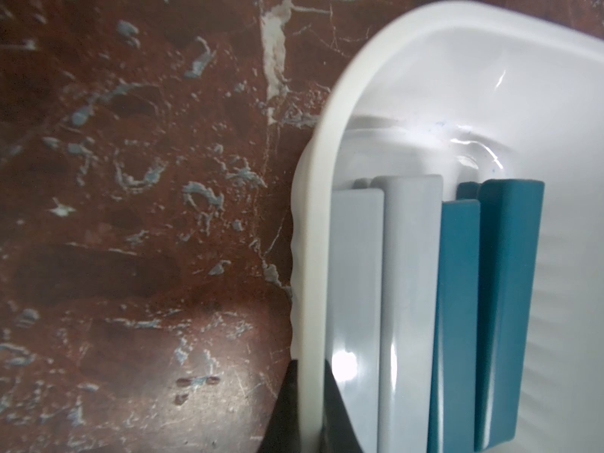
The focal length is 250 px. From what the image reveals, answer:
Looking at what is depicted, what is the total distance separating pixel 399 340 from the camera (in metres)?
0.106

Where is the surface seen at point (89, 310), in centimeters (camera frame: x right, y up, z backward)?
(-8.4, -3.1, -10.2)

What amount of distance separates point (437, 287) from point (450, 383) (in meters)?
0.047

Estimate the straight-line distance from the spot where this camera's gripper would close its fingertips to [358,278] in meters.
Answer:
0.037

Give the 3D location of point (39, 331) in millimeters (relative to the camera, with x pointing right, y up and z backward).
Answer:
(-99, -37, -97)

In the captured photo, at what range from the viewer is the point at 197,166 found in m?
0.109

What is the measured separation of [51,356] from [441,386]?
165 millimetres

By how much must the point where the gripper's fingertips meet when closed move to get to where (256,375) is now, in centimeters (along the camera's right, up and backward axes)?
(-2.5, -1.9, -3.1)

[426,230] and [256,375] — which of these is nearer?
[426,230]

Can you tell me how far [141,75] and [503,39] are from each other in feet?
0.399

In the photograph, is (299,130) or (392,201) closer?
(392,201)

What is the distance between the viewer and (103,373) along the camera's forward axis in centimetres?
10.5

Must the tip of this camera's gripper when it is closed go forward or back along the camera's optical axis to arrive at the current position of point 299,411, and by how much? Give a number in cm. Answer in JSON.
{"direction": "back", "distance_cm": 2.8}

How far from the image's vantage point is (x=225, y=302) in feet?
0.387

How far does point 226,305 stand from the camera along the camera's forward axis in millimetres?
118

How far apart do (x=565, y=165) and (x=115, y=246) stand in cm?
21.3

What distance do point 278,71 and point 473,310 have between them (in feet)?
0.460

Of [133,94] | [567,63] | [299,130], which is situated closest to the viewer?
[567,63]

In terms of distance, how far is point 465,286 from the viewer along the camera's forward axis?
118 millimetres

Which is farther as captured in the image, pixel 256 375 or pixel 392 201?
pixel 256 375

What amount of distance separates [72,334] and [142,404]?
0.040 metres

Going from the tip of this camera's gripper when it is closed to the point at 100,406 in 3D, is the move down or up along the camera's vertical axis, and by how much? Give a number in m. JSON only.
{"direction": "down", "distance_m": 0.019}

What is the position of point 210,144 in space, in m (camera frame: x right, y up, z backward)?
(-0.039, 0.033, -0.110)

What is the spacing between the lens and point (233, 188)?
114 mm

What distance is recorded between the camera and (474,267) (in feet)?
0.390

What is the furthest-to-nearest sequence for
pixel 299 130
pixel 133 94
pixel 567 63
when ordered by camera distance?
1. pixel 299 130
2. pixel 133 94
3. pixel 567 63

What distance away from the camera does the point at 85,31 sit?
3.66 inches
